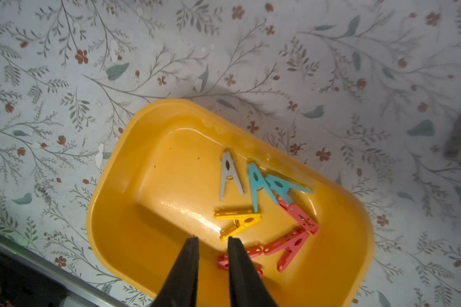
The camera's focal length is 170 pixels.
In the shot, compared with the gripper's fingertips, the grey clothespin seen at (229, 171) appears higher.
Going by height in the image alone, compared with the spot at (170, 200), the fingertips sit lower.
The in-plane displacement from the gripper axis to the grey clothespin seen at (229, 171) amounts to 1.8 cm to the right and 2.6 cm down.
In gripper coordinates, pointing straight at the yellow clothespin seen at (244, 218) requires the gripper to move down.
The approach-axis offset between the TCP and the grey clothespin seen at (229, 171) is 11.4 cm.
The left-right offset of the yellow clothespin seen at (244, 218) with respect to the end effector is 3.7 cm to the right.
